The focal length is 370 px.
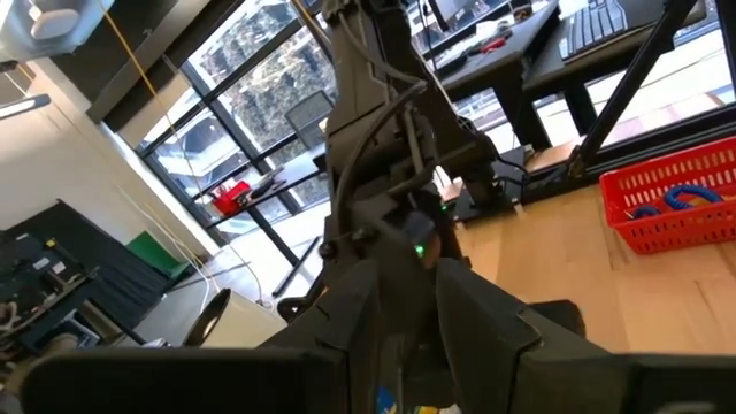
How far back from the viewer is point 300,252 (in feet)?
10.903

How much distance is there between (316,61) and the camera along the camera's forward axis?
3.422 metres

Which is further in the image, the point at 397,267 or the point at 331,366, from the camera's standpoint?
the point at 397,267

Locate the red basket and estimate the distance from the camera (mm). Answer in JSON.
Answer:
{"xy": [673, 207], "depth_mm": 399}

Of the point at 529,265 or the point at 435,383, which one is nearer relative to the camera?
the point at 435,383

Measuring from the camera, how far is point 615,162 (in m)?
0.554

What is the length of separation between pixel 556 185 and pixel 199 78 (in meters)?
3.953

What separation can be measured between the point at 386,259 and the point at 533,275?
351 mm

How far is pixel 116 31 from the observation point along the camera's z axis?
3388mm

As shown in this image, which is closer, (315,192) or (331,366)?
(331,366)

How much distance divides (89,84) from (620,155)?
4784 mm

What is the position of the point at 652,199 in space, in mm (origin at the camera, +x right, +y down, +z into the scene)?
(352, -14, 462)

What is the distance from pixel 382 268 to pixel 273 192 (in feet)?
7.416

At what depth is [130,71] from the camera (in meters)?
3.645

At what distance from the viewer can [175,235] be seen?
4.435m

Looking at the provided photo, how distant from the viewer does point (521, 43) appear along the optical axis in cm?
96.0

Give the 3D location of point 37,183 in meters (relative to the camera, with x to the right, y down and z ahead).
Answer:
(-3.291, -0.269, 3.627)

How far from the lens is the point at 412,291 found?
20.6 centimetres
